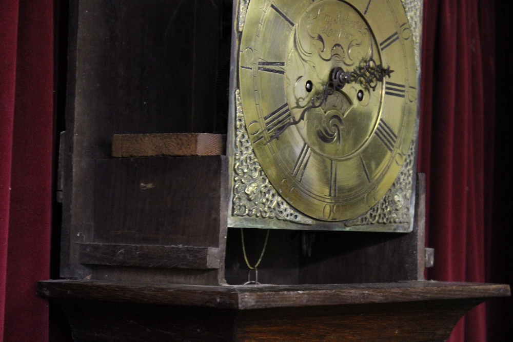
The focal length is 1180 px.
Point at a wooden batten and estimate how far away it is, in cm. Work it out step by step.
Location: (149, 256)
Opposite edges: (79, 253), (218, 258)
Size in pixels = √((218 - 79)² + (258 - 253)²) = 139 px
Real size ≈ 16.0 cm
Distance from the camera = focal length · real size / size in pixels = 1180 · 16.0 / 139 = 135.8 cm
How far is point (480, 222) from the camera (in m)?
2.099
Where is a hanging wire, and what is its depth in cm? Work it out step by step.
Location: (248, 261)
Opposite edges: (243, 228), (252, 283)
Size in pixels = √((252 - 243)² + (283 - 228)²) = 56 px
Real size ≈ 7.5 cm
Distance from the camera = focal length · real size / size in pixels = 1180 · 7.5 / 56 = 158.0 cm
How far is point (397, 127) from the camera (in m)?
1.589
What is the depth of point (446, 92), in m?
2.000
